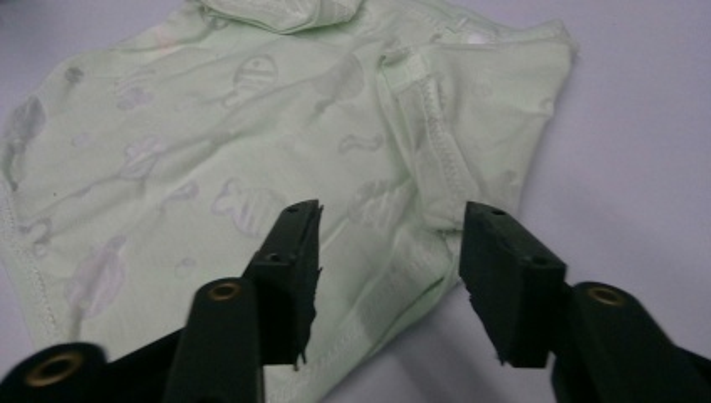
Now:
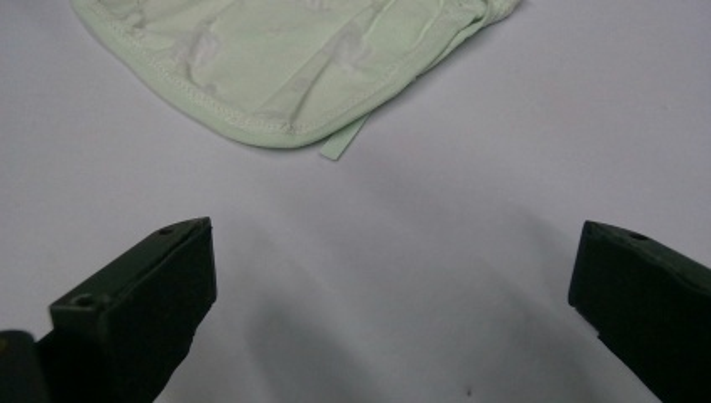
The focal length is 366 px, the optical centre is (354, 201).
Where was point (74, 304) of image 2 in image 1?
on the gripper
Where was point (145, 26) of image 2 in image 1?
[49, 240]
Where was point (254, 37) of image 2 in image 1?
[162, 274]
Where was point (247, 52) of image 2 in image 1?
[149, 299]
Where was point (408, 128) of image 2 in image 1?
out of view
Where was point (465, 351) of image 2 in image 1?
out of view
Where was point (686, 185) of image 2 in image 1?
out of view
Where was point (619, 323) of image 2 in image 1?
on the gripper
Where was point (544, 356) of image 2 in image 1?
out of view
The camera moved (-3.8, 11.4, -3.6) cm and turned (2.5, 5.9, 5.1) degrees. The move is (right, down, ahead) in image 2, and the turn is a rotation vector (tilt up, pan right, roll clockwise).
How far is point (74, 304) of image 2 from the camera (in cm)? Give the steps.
Same point in image 1: it moves with the camera, so can't triangulate
Estimated depth ≈ 5.2 cm
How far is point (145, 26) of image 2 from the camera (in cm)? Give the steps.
Same point in image 1: (49, 240)
Lens distortion: small
Corrected for the turn = (49, 240) rotated by (-2.5, -5.9, -5.1) degrees = (-18, 293)
Disparity in y = 293 - 26 = 267 px
Pixels from centre = 293 - 201 = 92 px
Depth = (focal length · move down - pixels from centre · move ahead) / disparity = (366 · 11.4 - 92 · (-3.6)) / 267 = (4172.4 - (-331.2)) / 267 = 4503.6 / 267 = 16.9 cm
